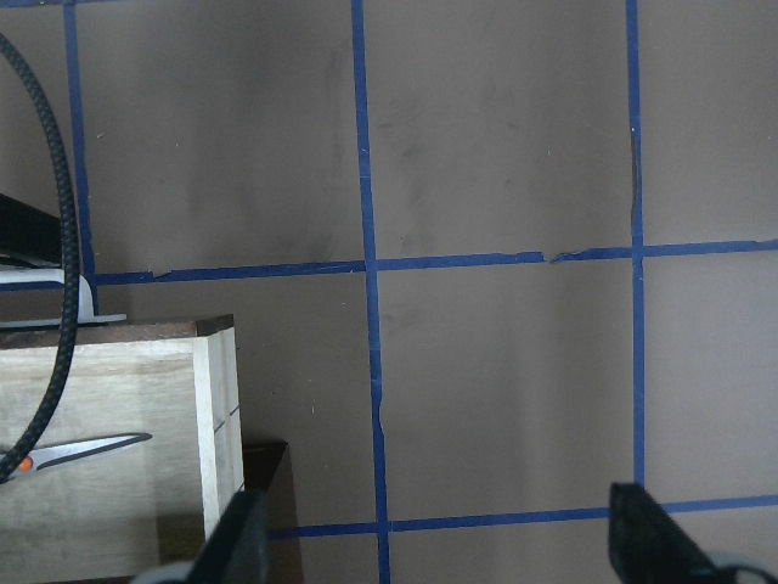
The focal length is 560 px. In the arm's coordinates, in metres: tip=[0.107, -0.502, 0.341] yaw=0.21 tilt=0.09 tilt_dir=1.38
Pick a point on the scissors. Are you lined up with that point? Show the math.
Scissors: at (46, 456)
Where the gripper would land: (395, 353)
Gap right in the image ≈ -0.237 m
Gap up in the image ≈ -0.048 m
Image right, in the arm's axes = (cos(yaw), sin(yaw)) = (cos(0.21), sin(0.21)) = (0.978, 0.208)
Image up, in the arm's axes = (-sin(yaw), cos(yaw)) = (-0.208, 0.978)
Move = gap right × image right + gap up × image up = -0.237 × (0.978, 0.208) + (-0.048) × (-0.208, 0.978) = (-0.222, -0.096) m
New position = tip + move = (0.107, -0.502) + (-0.222, -0.096) = (-0.115, -0.598) m
Length of the move = √((-0.222)² + (-0.096)²) = 0.242 m
Lined up (within 0.02 m)? 0.242 ≥ 0.02, so no
